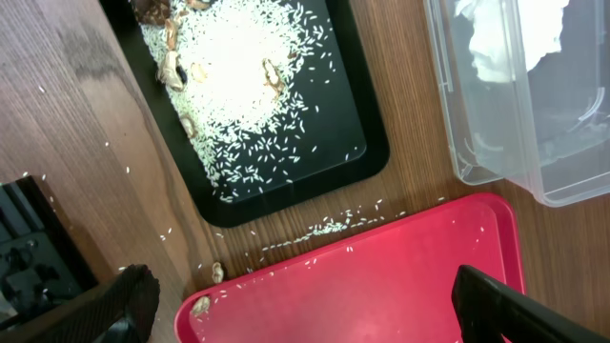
Q: At what distance from the camera does pixel 183,214 appear, in metres? Round it. Number only.
A: 0.33
Q: Does pixel 327,78 lie beyond 0.1 metres of the camera?
A: Yep
Q: I need the actual distance from pixel 356,80 to pixel 183,214, not the on-screen one. (in metres) Round it. Number only.
A: 0.23
Q: How far is pixel 96,73 located from pixel 327,78, in metres? Round it. Number only.
A: 0.22
Q: I want to know how far pixel 220,22 is from the camera. (in metres) Round it. Number only.
A: 0.28
